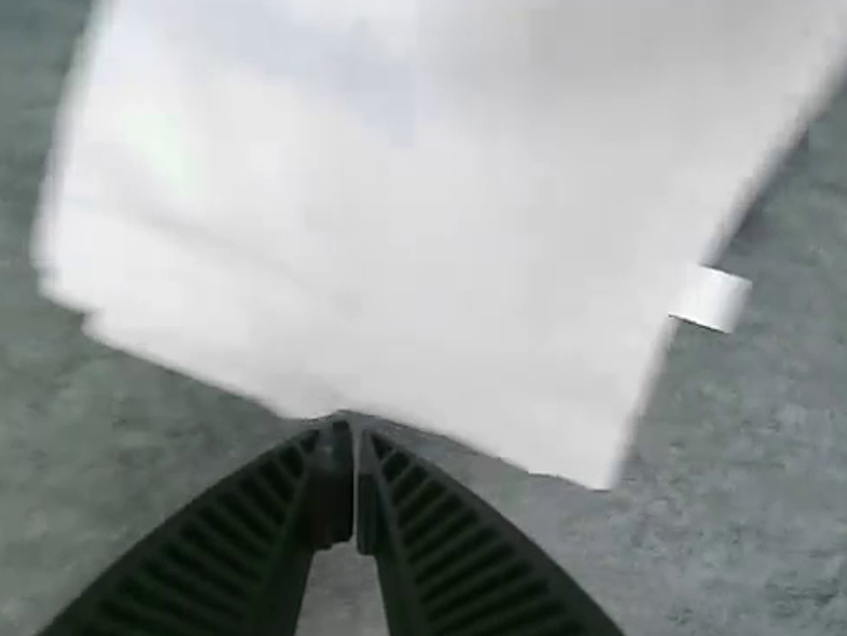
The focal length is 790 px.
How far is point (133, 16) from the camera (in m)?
0.188
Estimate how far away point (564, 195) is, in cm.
20.0
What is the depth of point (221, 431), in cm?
22.9
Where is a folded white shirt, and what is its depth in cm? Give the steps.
Position in the image: (424, 162)
Edge pixels: (87, 32), (756, 191)
Apparent size = sqrt((756 - 87)^2 + (191 - 32)^2) = 688 px
True size: about 17.1 cm
Depth = focal length * true size / apparent size = 790 * 17.1 / 688 = 19.6 cm
